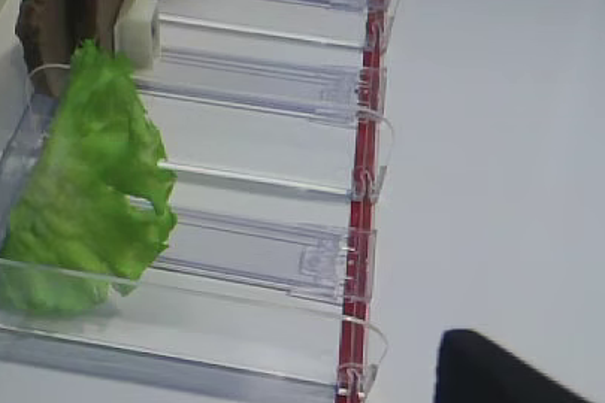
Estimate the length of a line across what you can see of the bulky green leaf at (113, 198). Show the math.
Actual size ≈ 6.6 cm
Edge pixels: (32, 167), (176, 223)
Apparent size = √((176 − 32)² + (223 − 167)²) = 155 px
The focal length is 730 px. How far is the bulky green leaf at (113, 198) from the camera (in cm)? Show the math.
Depth = focal length × actual size ÷ apparent size = 730 × 6.6 ÷ 155 = 31.1 cm
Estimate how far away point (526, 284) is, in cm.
34.2
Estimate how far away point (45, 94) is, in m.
0.365
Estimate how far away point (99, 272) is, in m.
0.303
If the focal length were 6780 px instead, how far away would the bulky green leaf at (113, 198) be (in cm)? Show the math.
Depth = focal length × actual size ÷ apparent size = 6780 × 6.6 ÷ 155 = 288.7 cm
